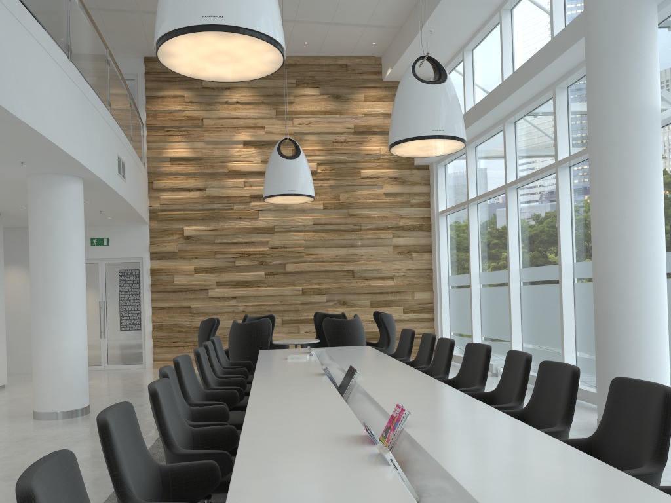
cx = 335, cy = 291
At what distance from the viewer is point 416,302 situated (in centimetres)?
1287

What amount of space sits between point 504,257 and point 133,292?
7.74 m

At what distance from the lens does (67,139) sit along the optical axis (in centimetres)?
636

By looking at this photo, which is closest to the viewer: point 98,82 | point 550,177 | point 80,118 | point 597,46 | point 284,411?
point 284,411

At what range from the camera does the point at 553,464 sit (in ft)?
7.70

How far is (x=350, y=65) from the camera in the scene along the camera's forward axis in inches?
504

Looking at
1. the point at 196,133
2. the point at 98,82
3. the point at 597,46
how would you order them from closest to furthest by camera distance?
1. the point at 597,46
2. the point at 98,82
3. the point at 196,133

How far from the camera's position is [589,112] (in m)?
5.84

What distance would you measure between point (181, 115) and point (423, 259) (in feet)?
20.1

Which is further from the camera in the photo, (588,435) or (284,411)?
(588,435)

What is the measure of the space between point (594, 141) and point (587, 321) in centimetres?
278

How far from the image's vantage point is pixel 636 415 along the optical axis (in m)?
2.90

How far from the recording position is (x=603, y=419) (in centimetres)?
312

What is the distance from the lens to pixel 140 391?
30.8 ft

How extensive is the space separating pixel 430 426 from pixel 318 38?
34.7 feet

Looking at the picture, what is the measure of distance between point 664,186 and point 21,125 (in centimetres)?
641

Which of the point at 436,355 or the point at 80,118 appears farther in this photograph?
the point at 80,118

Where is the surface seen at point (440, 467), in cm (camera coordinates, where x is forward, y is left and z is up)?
(237, -43, -72)

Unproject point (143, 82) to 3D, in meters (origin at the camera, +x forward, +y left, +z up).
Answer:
(12.50, 4.12, 4.49)

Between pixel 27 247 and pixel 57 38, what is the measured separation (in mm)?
7168

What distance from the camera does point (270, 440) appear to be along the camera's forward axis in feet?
9.47

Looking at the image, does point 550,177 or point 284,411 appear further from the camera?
point 550,177

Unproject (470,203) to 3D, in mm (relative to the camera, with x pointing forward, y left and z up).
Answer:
(11037, -2558, 1679)
